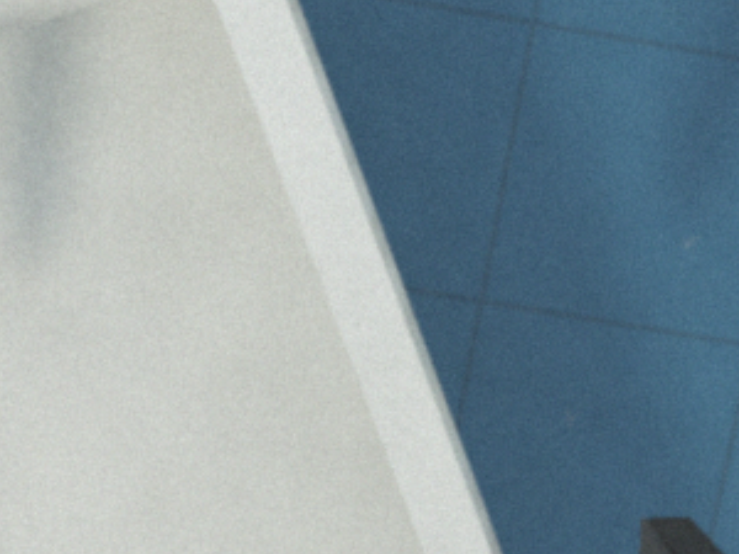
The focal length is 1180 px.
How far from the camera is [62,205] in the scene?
0.607 feet

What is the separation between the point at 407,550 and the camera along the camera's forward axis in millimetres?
198

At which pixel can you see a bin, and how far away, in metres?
(35, 375), 0.190 metres

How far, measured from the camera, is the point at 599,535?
20.1cm

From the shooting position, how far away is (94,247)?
0.186m

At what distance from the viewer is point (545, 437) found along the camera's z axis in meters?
0.198

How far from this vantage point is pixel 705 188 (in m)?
0.190

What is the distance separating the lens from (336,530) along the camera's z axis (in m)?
0.197

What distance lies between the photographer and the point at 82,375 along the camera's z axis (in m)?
0.190
